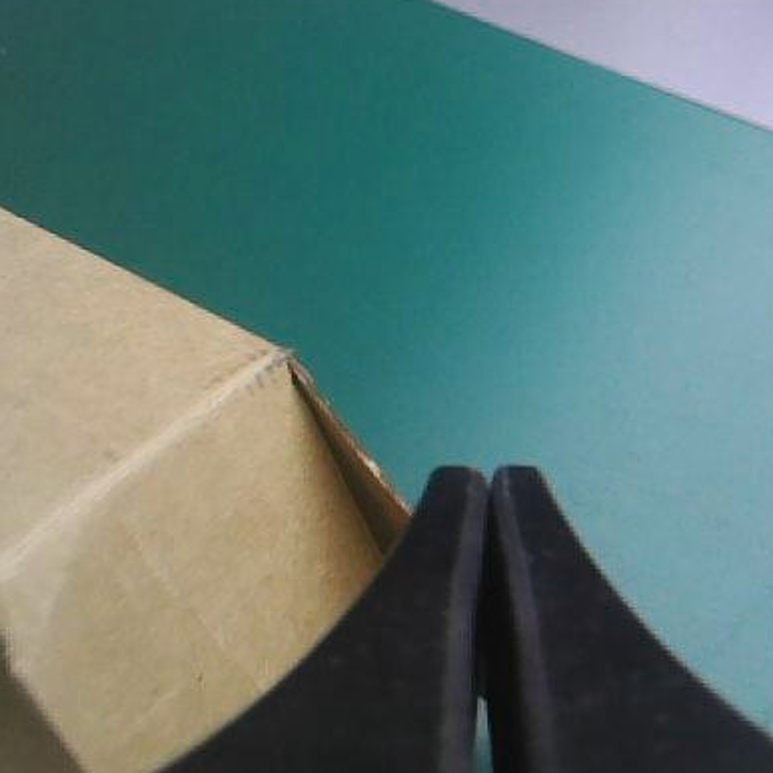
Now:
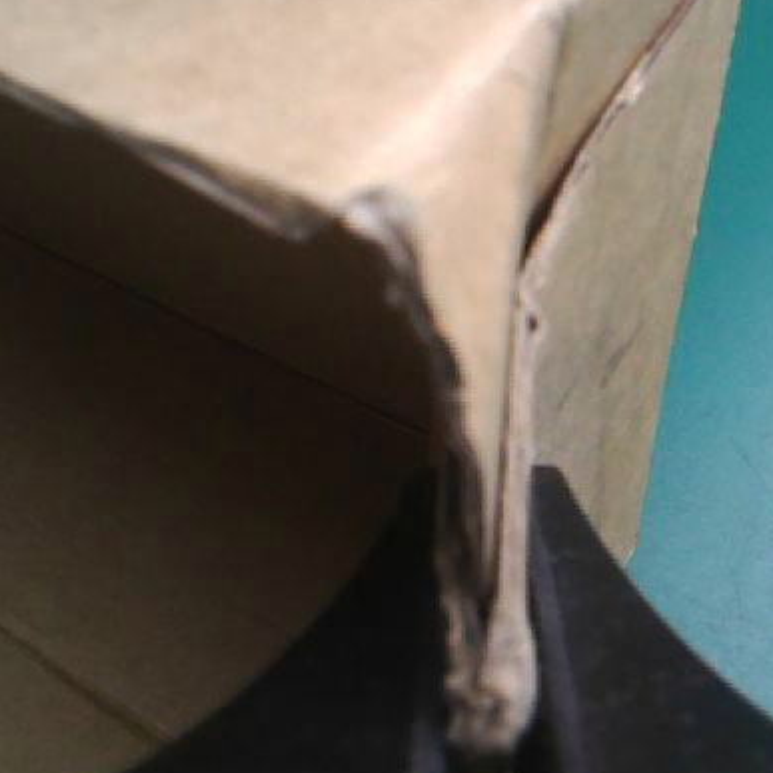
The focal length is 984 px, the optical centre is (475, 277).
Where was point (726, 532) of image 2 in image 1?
hidden
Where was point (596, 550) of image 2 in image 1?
on the gripper
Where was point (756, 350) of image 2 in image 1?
[425, 436]
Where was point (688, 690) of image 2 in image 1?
on the gripper
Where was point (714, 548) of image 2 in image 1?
hidden
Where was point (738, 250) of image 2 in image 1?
[415, 359]
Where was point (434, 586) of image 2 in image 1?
on the gripper
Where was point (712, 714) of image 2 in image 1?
on the gripper
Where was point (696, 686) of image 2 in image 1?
on the gripper
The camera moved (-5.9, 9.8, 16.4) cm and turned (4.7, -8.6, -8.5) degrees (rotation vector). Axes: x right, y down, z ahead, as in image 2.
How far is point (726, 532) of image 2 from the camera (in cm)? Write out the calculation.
Match in image 1: hidden, so can't triangulate
Estimated depth ≈ 28.0 cm
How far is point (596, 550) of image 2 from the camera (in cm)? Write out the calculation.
Match in image 1: it moves with the camera, so can't triangulate
Estimated depth ≈ 9.7 cm
